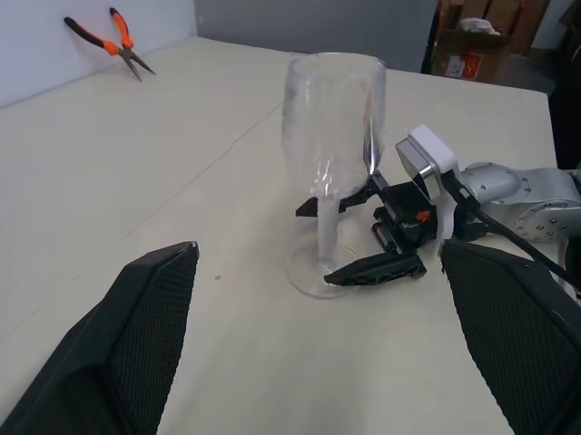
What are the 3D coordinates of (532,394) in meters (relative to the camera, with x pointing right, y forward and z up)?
(0.045, 0.066, -0.033)

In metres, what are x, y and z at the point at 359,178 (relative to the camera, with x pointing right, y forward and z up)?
(0.044, 0.233, 0.026)

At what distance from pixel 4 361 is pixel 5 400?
0.102 ft

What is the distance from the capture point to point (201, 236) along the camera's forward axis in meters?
0.353

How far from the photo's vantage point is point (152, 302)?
72 millimetres

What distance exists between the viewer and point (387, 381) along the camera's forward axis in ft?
0.814

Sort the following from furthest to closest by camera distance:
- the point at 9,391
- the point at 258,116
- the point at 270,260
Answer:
the point at 258,116
the point at 270,260
the point at 9,391

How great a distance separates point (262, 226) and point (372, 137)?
0.570 feet

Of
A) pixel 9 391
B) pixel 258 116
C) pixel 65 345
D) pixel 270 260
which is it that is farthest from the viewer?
pixel 258 116

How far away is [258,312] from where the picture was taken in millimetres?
288

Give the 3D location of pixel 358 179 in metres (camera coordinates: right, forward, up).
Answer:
(0.043, 0.234, 0.025)

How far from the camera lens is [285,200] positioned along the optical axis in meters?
0.398

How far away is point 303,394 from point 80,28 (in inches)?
27.83

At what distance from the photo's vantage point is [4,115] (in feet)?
1.791

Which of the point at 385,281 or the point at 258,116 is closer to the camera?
the point at 385,281

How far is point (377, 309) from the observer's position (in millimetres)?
293

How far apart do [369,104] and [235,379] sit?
0.201m

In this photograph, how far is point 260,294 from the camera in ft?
0.991

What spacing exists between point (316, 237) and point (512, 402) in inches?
11.17

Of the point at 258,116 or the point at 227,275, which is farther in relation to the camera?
the point at 258,116

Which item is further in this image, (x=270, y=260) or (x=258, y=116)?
(x=258, y=116)

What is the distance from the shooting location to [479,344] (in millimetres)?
83

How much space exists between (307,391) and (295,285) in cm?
9.0
